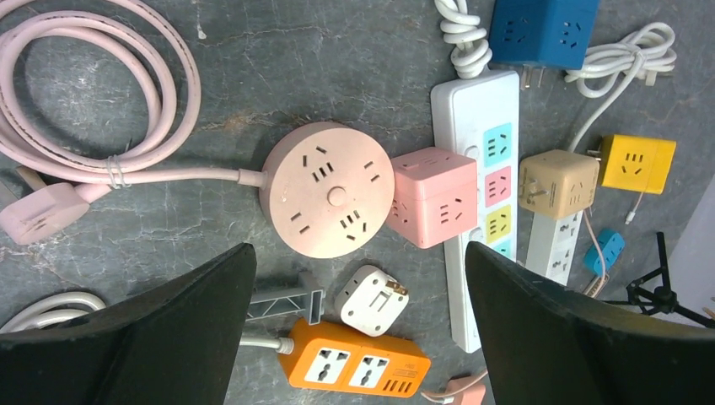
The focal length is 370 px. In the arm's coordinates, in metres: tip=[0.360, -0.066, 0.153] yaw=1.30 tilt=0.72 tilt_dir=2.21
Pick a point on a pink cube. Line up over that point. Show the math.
Pink cube: at (432, 195)
Where the gripper would land: (279, 183)
Error right in the picture ~ 0.105 m
Error up in the picture ~ -0.016 m
Picture right, in the arm's axes = (cos(yaw), sin(yaw)) = (cos(1.30), sin(1.30)) = (0.267, 0.964)
Picture up, in the arm's axes = (-sin(yaw), cos(yaw)) = (-0.964, 0.267)
Move = error right * picture right + error up * picture up = 0.105 * (0.267, 0.964) + (-0.016) * (-0.964, 0.267) = (0.043, 0.097) m
Goal = tip + move = (0.360, -0.066) + (0.043, 0.097) = (0.403, 0.031) m
Length of the move = sqrt(0.043**2 + 0.097**2) = 0.106 m
Lined up to begin with (within 0.02 m)? 0.106 >= 0.02, so no
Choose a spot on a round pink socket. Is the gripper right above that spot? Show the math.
Round pink socket: at (325, 187)
Where the gripper would land: (279, 183)
Error right in the picture ~ 0.033 m
Error up in the picture ~ -0.008 m
Picture right, in the arm's axes = (cos(yaw), sin(yaw)) = (cos(1.30), sin(1.30)) = (0.267, 0.964)
Picture up, in the arm's axes = (-sin(yaw), cos(yaw)) = (-0.964, 0.267)
Move = error right * picture right + error up * picture up = 0.033 * (0.267, 0.964) + (-0.008) * (-0.964, 0.267) = (0.017, 0.030) m
Goal = tip + move = (0.360, -0.066) + (0.017, 0.030) = (0.377, -0.036) m
Length of the move = sqrt(0.017**2 + 0.030**2) = 0.034 m
Lined up (within 0.02 m)? 0.034 >= 0.02, so no
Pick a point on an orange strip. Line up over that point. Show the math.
Orange strip: at (354, 368)
Where the gripper would land: (279, 183)
Error right in the picture ~ 0.055 m
Error up in the picture ~ -0.185 m
Picture right, in the arm's axes = (cos(yaw), sin(yaw)) = (cos(1.30), sin(1.30)) = (0.267, 0.964)
Picture up, in the arm's axes = (-sin(yaw), cos(yaw)) = (-0.964, 0.267)
Move = error right * picture right + error up * picture up = 0.055 * (0.267, 0.964) + (-0.185) * (-0.964, 0.267) = (0.193, 0.004) m
Goal = tip + move = (0.360, -0.066) + (0.193, 0.004) = (0.553, -0.062) m
Length of the move = sqrt(0.193**2 + 0.004**2) = 0.193 m
Lined up to begin with (within 0.02 m)? 0.193 >= 0.02, so no
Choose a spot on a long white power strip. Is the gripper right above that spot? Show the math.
Long white power strip: at (460, 117)
Where the gripper would land: (279, 183)
Error right in the picture ~ 0.152 m
Error up in the picture ~ 0.035 m
Picture right, in the arm's axes = (cos(yaw), sin(yaw)) = (cos(1.30), sin(1.30)) = (0.267, 0.964)
Picture up, in the arm's axes = (-sin(yaw), cos(yaw)) = (-0.964, 0.267)
Move = error right * picture right + error up * picture up = 0.152 * (0.267, 0.964) + 0.035 * (-0.964, 0.267) = (0.007, 0.156) m
Goal = tip + move = (0.360, -0.066) + (0.007, 0.156) = (0.367, 0.090) m
Length of the move = sqrt(0.007**2 + 0.156**2) = 0.156 m
Lined up (within 0.02 m)? 0.156 >= 0.02, so no
